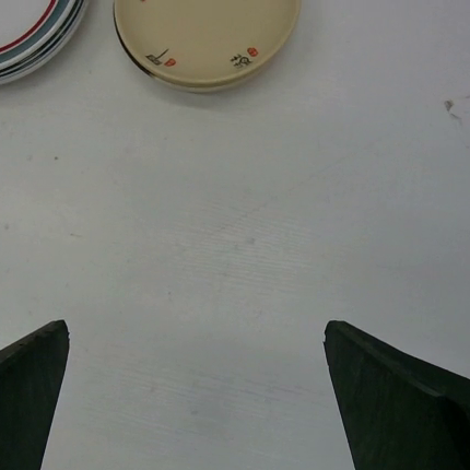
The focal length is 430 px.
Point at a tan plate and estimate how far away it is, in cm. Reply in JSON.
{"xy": [190, 43], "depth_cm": 37.1}
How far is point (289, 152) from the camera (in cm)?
36.3
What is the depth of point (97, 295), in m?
0.362
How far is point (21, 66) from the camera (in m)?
0.352
